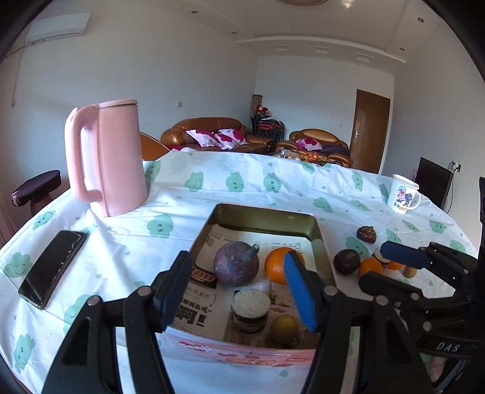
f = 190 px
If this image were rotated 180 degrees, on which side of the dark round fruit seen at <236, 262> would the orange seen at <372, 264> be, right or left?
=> left
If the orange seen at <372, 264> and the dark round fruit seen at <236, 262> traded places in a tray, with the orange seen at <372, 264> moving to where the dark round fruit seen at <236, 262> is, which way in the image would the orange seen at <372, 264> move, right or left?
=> left
